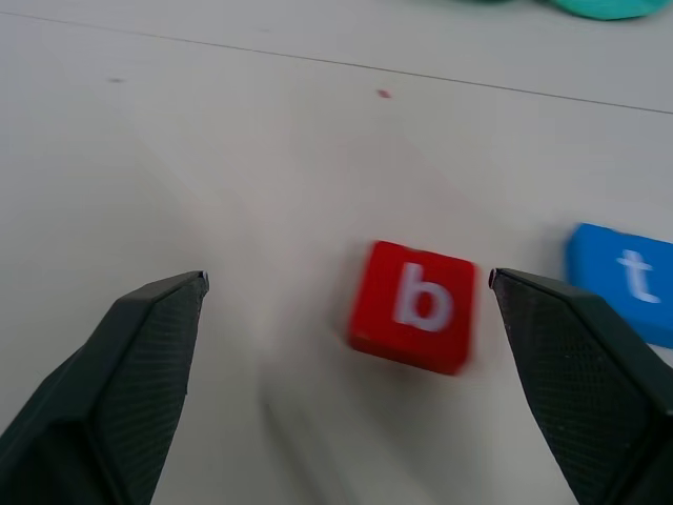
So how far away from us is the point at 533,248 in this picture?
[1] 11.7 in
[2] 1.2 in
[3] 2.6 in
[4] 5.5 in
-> [4]
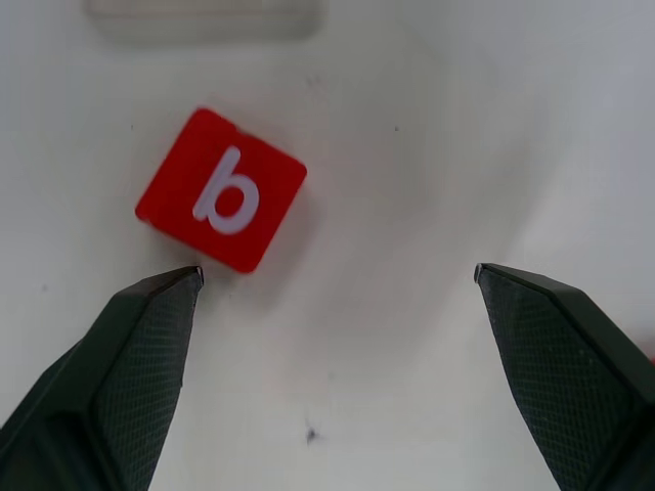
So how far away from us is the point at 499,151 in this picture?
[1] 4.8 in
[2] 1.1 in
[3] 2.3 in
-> [1]
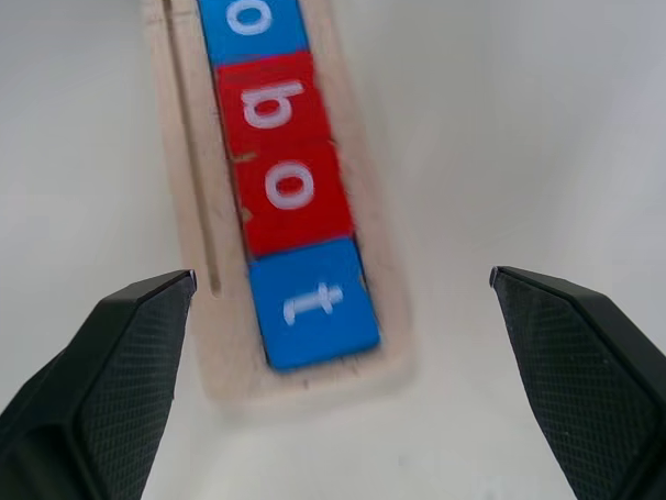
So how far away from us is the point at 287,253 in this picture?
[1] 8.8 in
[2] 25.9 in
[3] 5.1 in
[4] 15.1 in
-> [3]
